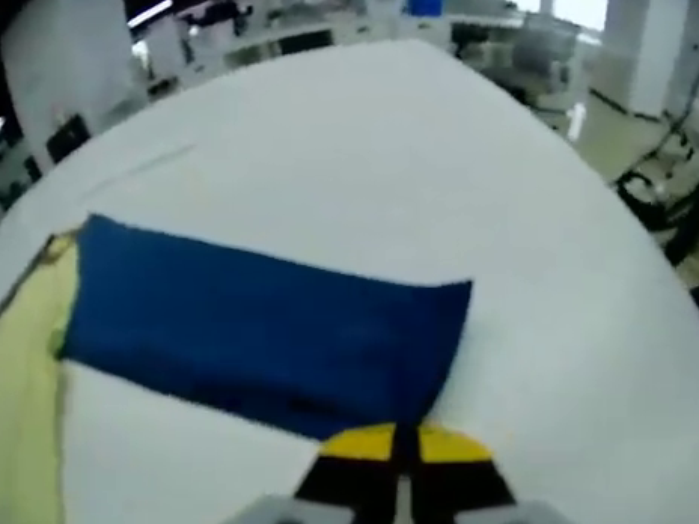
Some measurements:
Please tell me the depth of pixel (201,107) as seen from the camera.
(1) 1.122 meters (2) 2.224 meters (3) 0.566 meters

3

How far is pixel (321,54) from where the picture was taken?
(1) 3.099 meters (2) 0.724 meters (3) 0.350 meters (4) 1.498 meters

2

The blue sleeve seen at (265,333) or pixel (491,220): which one is nearer the camera?
(1) the blue sleeve seen at (265,333) (2) pixel (491,220)

1

Estimate the extra distance from the camera to pixel (407,9) compared with pixel (455,97).
(1) 3.034 meters (2) 6.452 meters (3) 1.427 meters

3

Could you estimate how far pixel (253,178) is from the camera?
(1) 0.139 meters (2) 0.285 meters

2

How far does pixel (598,92) lie from the point of view of this shot?
(1) 2.431 meters (2) 3.750 meters (3) 5.783 meters

1

